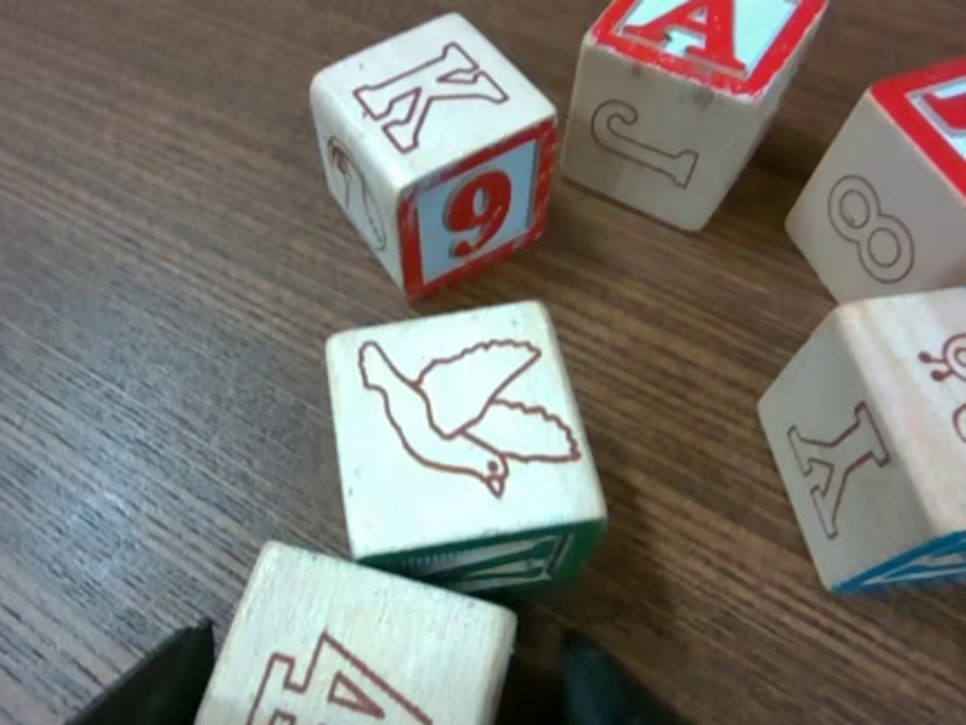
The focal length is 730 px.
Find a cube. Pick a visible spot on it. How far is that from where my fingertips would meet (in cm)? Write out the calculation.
Where the fingertips would meet: at (382, 665), depth ~ 9.5 cm
Cube: at (438, 123), depth ~ 11.2 cm
Forward = object depth - fingertip depth = 11.2 - 9.5 = 1.7 cm
Right of the fingertips ~ 0.9 cm
Down from the fingertips ~ -7.7 cm
Total distance = sqrt(forward**2 + right**2 + down**2) = sqrt(1.7**2 + 0.9**2 + (-7.7)**2) = 7.9 cm
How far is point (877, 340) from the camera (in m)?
0.088
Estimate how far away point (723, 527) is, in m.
0.110
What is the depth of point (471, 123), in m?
0.111
